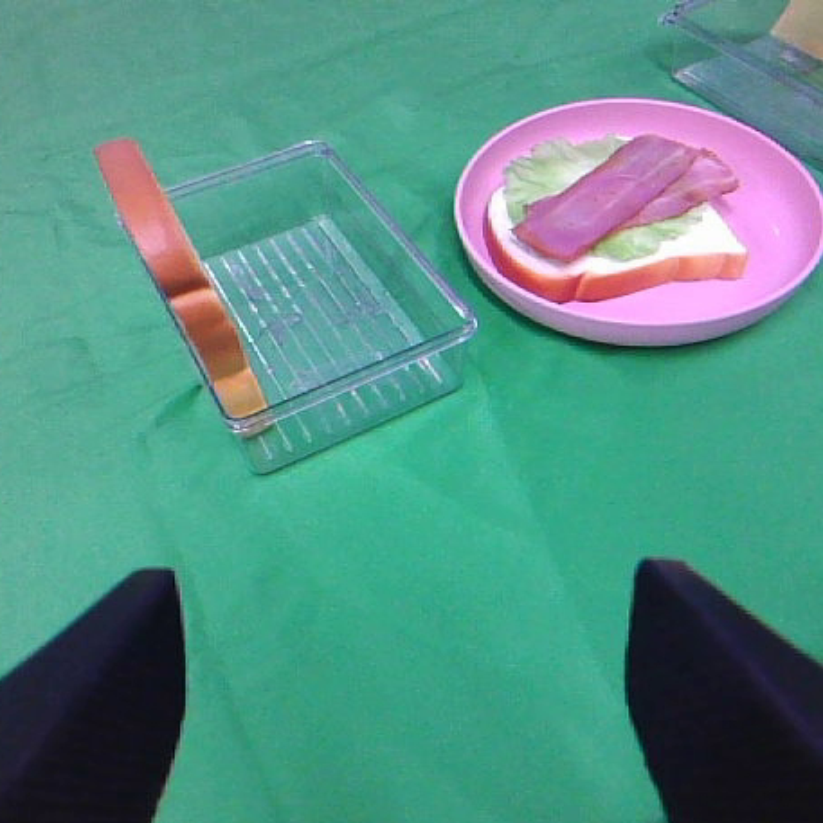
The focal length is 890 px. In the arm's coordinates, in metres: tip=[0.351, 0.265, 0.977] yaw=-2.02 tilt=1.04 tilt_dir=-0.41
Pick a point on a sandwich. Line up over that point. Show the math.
Sandwich: pixel (607, 217)
Spot straight below the gripper: below the picture
Offset right in the picture ≈ 0.106 m
Offset up in the picture ≈ 0.337 m
Picture right, in the arm's axes = (cos(yaw), sin(yaw)) = (cos(-2.02), sin(-2.02)) = (-0.434, -0.901)
Picture up, in the arm's axes = (-sin(yaw), cos(yaw)) = (0.901, -0.434)
Move = offset right · picture right + offset up · picture up = 0.106 · (-0.434, -0.901) + 0.337 · (0.901, -0.434) = (0.258, -0.242) m
New position = tip + move = (0.351, 0.265) + (0.258, -0.242) = (0.609, 0.023) m
Length of the move = √(0.258² + (-0.242)²) = 0.354 m
Lined up before the move (within 0.02 m)? 0.354 ≥ 0.02, so no
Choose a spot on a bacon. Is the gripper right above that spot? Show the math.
Bacon: pixel (562, 224)
Spot straight below the gripper: below the picture
Offset right in the picture ≈ 0.081 m
Offset up in the picture ≈ 0.337 m
Picture right, in the arm's axes = (cos(yaw), sin(yaw)) = (cos(-2.02), sin(-2.02)) = (-0.434, -0.901)
Picture up, in the arm's axes = (-sin(yaw), cos(yaw)) = (0.901, -0.434)
Move = offset right · picture right + offset up · picture up = 0.081 · (-0.434, -0.901) + 0.337 · (0.901, -0.434) = (0.268, -0.219) m
New position = tip + move = (0.351, 0.265) + (0.268, -0.219) = (0.619, 0.046) m
Length of the move = √(0.268² + (-0.219)²) = 0.346 m
Lined up (within 0.02 m)? 0.346 ≥ 0.02, so no
